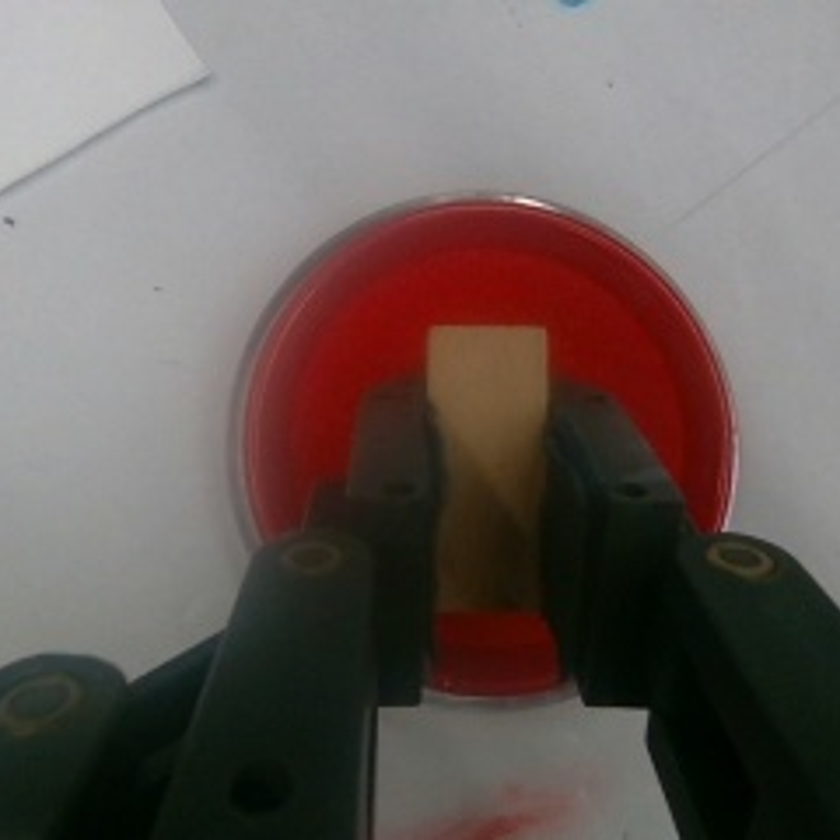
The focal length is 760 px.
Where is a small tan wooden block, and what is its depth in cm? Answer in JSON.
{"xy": [484, 358], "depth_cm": 9.4}
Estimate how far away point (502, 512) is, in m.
0.095
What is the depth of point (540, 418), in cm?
9.3
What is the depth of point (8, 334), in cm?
12.3
